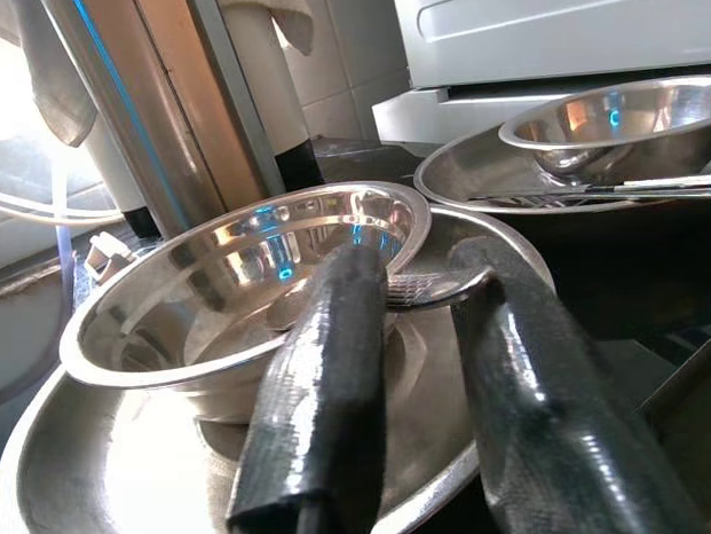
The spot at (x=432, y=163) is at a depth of 294 millimetres.
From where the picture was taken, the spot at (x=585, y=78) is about 354 millimetres away.
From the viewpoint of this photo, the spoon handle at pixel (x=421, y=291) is 84 millimetres away.
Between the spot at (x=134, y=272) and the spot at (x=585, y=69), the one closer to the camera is the spot at (x=134, y=272).
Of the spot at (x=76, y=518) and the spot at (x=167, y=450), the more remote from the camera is the spot at (x=167, y=450).
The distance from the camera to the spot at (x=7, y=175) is 471 millimetres.
